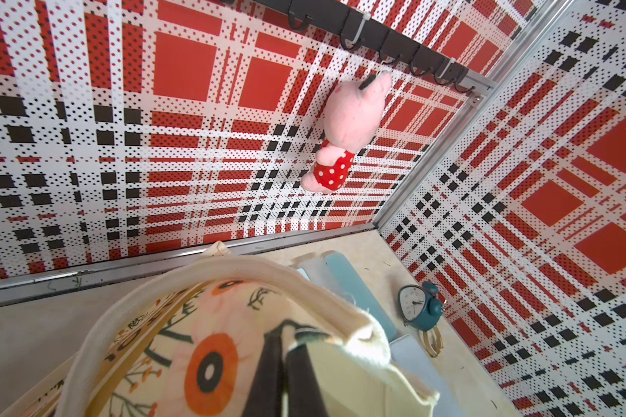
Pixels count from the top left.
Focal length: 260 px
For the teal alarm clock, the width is 93 millimeters.
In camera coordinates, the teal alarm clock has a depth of 585 millimeters.
